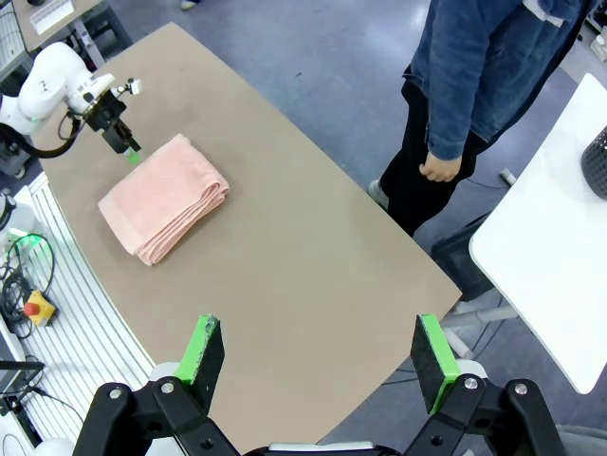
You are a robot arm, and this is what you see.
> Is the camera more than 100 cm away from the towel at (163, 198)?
no
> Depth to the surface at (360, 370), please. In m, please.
About 0.656 m.
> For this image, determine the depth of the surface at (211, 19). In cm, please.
It's 212.1 cm away.
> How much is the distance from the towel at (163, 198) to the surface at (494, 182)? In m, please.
Just about 1.831 m.
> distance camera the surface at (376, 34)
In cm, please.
Roughly 211.5 cm.
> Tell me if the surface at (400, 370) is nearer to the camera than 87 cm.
no
